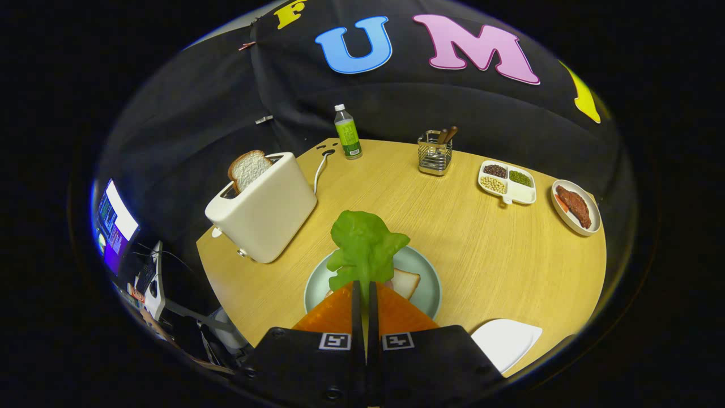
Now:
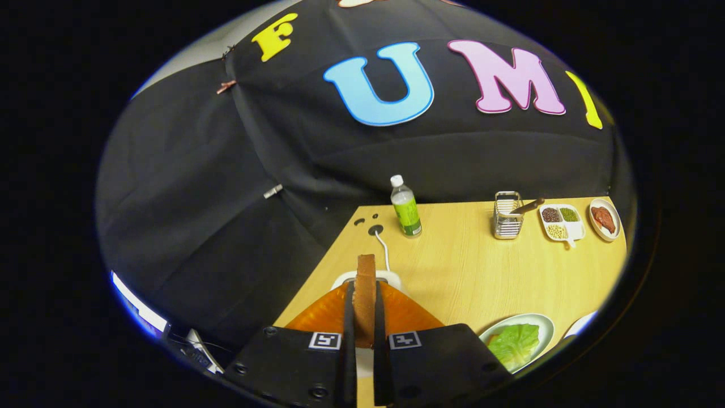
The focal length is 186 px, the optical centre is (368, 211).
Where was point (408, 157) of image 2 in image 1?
[368, 99]
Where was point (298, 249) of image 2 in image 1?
hidden
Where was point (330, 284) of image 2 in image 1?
[275, 188]
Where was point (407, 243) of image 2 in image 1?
[344, 163]
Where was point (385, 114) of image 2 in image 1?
[352, 65]
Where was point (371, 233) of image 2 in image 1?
[323, 154]
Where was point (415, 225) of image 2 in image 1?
[352, 146]
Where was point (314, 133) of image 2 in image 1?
[303, 78]
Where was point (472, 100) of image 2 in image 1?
[426, 58]
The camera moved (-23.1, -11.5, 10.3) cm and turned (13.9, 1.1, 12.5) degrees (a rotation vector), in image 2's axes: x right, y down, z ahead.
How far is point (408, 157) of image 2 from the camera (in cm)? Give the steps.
In image 1: (368, 99)
Lens distortion: too large to triangulate
Depth by eye: about 57.3 cm
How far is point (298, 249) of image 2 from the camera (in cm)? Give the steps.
In image 1: hidden, so can't triangulate
Depth by eye: about 82.7 cm
